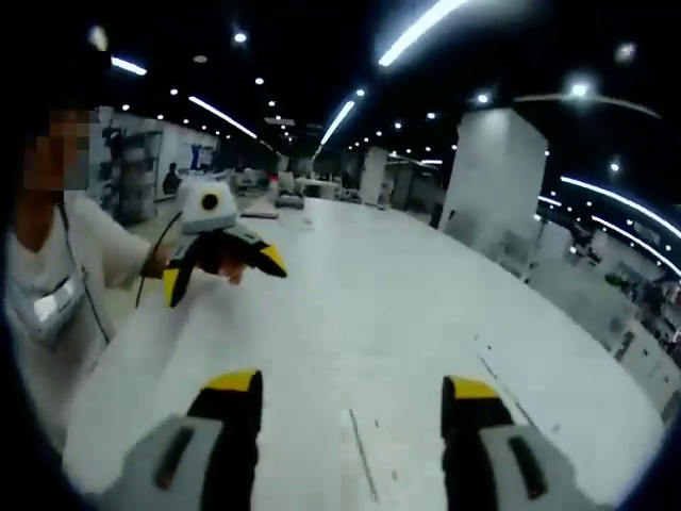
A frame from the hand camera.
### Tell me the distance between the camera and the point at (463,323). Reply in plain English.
About 406 millimeters from the camera.

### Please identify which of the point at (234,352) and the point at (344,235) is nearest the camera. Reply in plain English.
The point at (234,352) is nearer the lens.

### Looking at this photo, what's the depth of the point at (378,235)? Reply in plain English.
Around 943 millimeters.

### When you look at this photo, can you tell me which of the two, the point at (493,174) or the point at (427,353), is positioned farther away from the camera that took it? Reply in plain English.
The point at (493,174) is farther.

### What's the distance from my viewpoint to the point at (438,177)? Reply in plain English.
Maybe 3867 millimeters.

